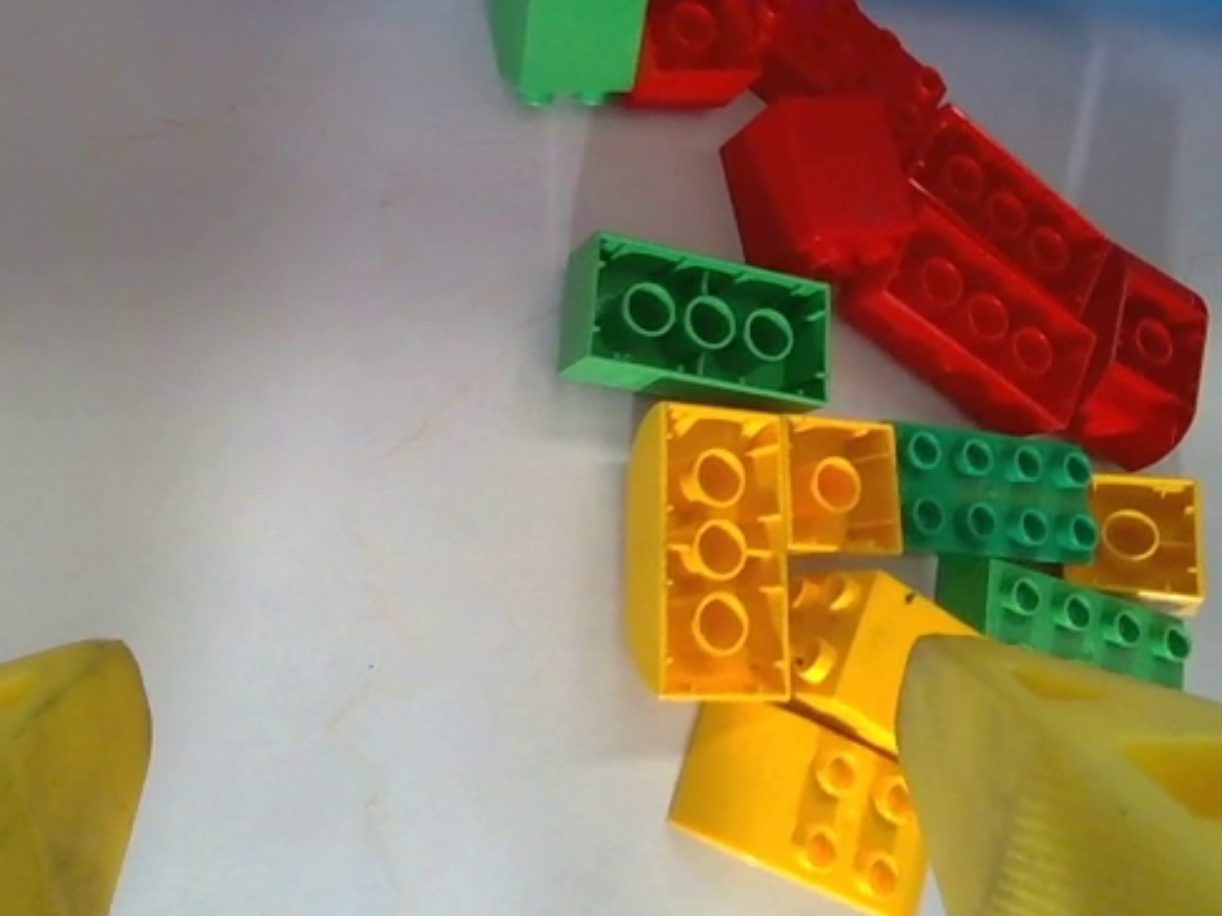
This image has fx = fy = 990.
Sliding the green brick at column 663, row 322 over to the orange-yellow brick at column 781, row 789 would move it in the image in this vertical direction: down.
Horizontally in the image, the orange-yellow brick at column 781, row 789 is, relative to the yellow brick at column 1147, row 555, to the left.
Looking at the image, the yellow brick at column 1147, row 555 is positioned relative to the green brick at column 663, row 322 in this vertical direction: down.
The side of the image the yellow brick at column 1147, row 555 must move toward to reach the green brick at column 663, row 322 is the left.
